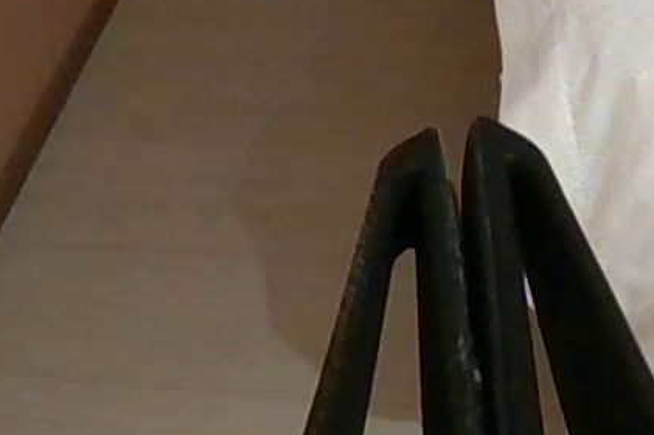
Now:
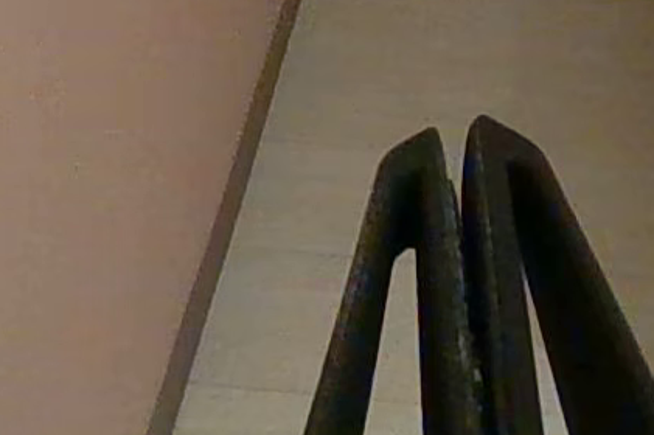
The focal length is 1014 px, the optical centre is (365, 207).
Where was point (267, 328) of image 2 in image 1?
[17, 313]
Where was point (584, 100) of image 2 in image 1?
[372, 93]
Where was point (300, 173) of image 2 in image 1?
[82, 164]
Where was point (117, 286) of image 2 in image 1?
out of view
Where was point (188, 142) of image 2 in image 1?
out of view
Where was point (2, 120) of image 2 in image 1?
out of view
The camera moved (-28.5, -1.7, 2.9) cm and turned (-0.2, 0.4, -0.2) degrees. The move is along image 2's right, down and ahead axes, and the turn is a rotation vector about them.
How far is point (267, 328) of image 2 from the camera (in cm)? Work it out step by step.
Same point in image 1: (17, 313)
Lens distortion: small
With the camera's turn undone = (17, 313) rotated by (0.2, -0.4, 0.2) degrees = (9, 308)
Disparity in x = 9 - 267 = -258 px
Pixels from centre = 9 - 365 = -356 px
Depth = (focal length * move right - pixels from centre * move ahead) / disparity = (1014 * (-28.5) - (-356) * 2.9) / (-258) = (-28899 - (-1032.4)) / (-258) = -27866.6 / (-258) = 108.0 cm
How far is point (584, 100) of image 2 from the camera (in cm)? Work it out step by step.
Same point in image 1: (372, 93)
Lens distortion: small
With the camera's turn undone = (372, 93) rotated by (0.2, -0.4, 0.2) degrees = (365, 89)
Disparity in x = 365 - 584 = -219 px
Pixels from centre = 365 - 365 = 0 px
Depth = (focal length * move right - pixels from centre * move ahead) / disparity = (1014 * (-28.5) - 0 * 2.9) / (-219) = (-28899 - 0) / (-219) = -28899 / (-219) = 132.0 cm
